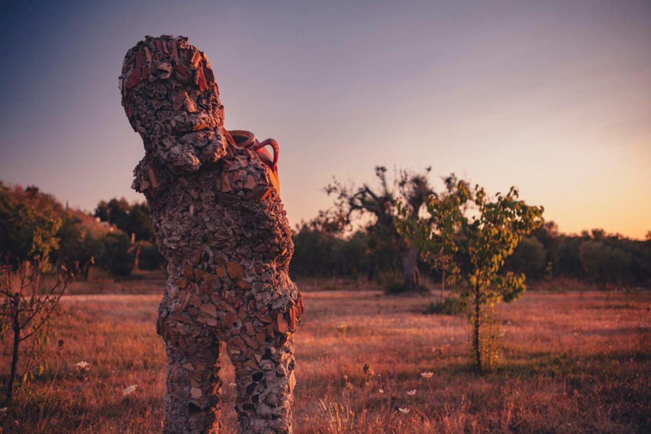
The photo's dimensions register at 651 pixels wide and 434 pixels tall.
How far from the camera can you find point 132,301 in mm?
17031

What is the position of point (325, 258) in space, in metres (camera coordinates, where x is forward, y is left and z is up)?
(39.81, 0.02, -3.97)

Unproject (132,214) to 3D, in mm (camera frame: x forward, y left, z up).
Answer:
(49031, 22779, 330)

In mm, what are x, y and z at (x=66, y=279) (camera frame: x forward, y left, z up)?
(5055, 3147, -764)

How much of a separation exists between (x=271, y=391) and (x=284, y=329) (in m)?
0.44

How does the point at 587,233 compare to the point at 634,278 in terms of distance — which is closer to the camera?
the point at 634,278

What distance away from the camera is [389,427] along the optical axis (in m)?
4.38

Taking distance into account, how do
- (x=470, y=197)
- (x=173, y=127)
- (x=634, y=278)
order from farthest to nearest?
1. (x=634, y=278)
2. (x=470, y=197)
3. (x=173, y=127)

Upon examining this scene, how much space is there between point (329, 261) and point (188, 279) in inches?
1453

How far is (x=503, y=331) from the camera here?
33.6ft

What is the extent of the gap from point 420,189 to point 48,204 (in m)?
35.8

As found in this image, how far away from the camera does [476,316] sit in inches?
285

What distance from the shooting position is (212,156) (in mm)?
2789

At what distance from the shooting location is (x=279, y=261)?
10.7 ft

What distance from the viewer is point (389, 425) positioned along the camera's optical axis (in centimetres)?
439

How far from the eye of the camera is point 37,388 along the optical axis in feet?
17.6

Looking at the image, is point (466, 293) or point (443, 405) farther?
point (466, 293)

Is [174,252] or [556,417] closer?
[174,252]

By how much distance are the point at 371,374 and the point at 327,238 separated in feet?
118

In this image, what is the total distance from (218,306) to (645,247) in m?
32.0

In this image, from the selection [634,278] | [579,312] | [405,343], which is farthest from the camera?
[634,278]

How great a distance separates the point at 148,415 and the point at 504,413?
4195 mm

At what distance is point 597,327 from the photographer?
11.1 m
